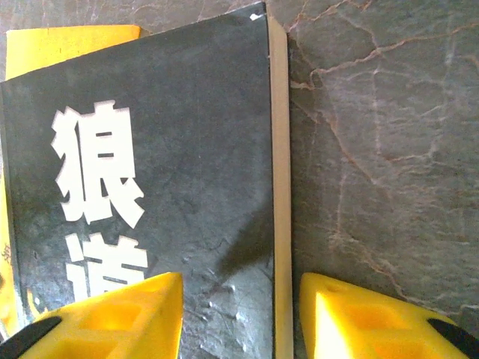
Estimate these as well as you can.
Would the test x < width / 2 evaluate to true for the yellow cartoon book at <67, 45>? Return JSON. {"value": "yes"}
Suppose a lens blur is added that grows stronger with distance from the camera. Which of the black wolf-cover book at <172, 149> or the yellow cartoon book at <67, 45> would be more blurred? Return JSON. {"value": "the yellow cartoon book"}
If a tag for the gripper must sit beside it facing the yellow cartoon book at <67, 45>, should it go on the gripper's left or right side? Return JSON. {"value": "left"}
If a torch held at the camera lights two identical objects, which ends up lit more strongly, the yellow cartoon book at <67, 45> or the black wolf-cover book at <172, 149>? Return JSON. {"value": "the black wolf-cover book"}
